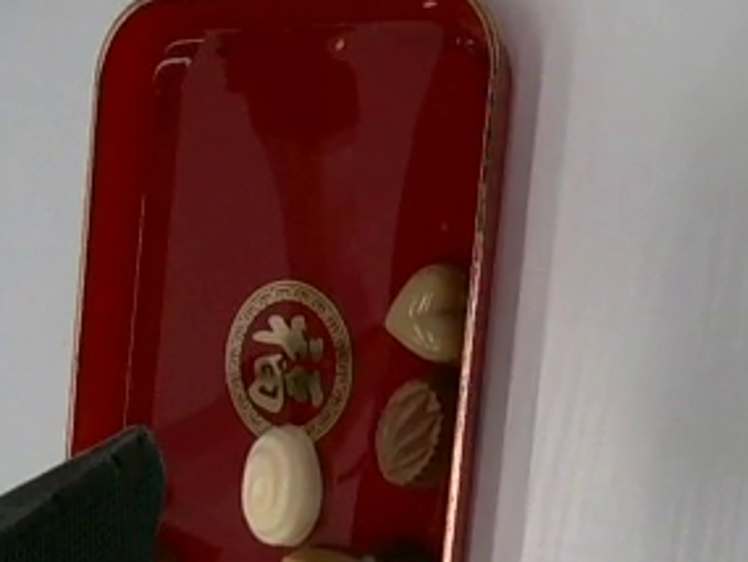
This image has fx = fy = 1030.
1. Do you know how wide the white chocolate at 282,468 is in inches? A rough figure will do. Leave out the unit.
1
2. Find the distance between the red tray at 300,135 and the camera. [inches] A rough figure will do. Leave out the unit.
13
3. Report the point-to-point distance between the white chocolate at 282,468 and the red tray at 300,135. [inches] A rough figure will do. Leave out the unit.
4
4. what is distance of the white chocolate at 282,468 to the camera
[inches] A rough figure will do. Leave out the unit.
13
